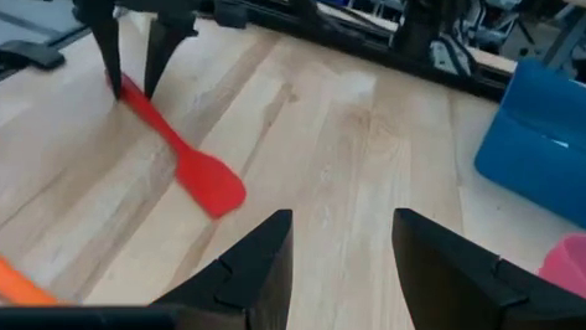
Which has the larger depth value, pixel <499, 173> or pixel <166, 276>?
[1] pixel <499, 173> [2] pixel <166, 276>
[1] pixel <499, 173>

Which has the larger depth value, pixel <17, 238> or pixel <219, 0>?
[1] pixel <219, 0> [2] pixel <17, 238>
[1] pixel <219, 0>

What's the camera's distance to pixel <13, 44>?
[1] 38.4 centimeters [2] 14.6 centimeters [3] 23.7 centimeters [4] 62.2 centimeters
[1] 38.4 centimeters

